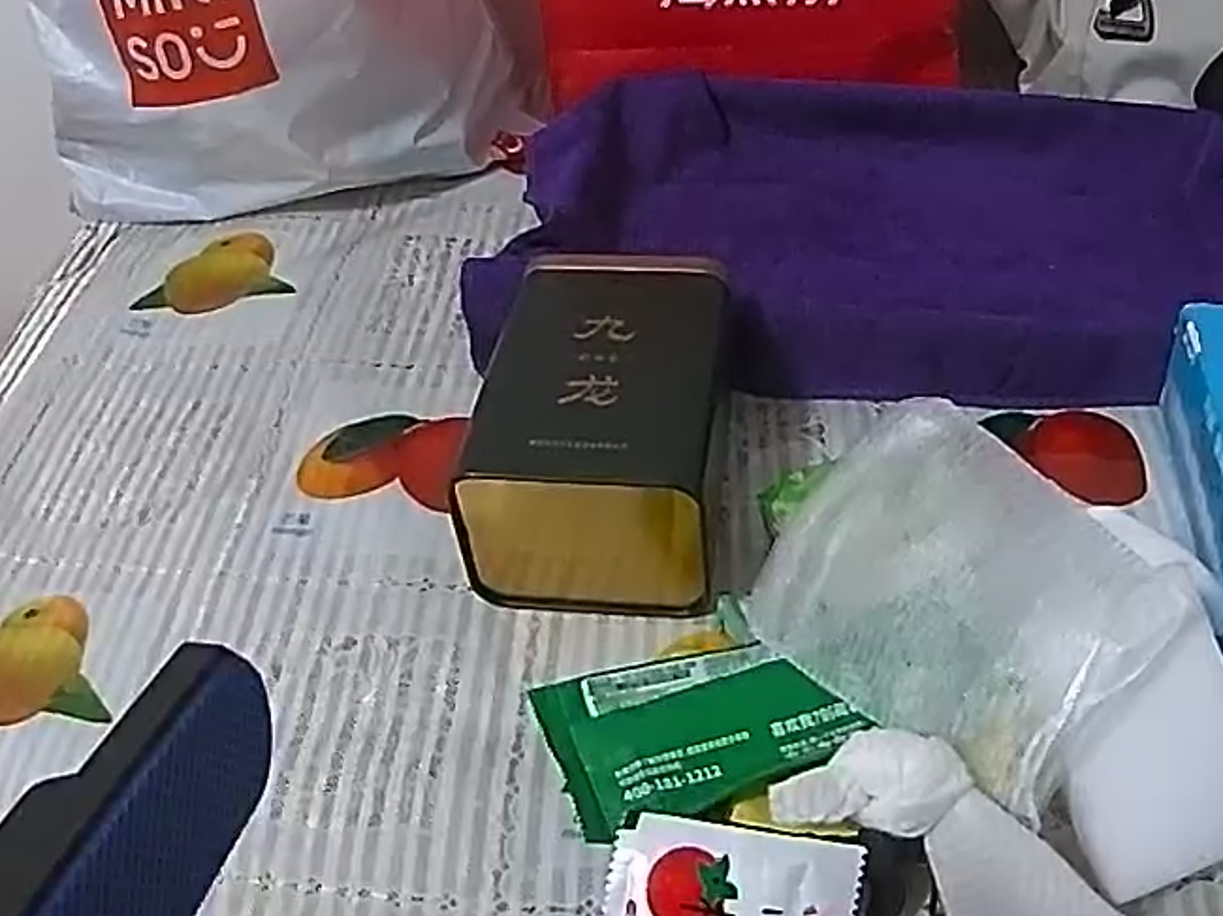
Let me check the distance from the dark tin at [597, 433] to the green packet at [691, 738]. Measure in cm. Straight line: 10.1 centimetres.
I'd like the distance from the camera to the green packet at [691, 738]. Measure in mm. About 296 millimetres from the camera.
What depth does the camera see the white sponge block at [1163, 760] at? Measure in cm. Approximately 26.8 centimetres.
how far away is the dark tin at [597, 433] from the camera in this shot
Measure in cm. It's about 35.3 centimetres away.
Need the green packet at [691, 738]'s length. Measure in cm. 8.2 centimetres or so.
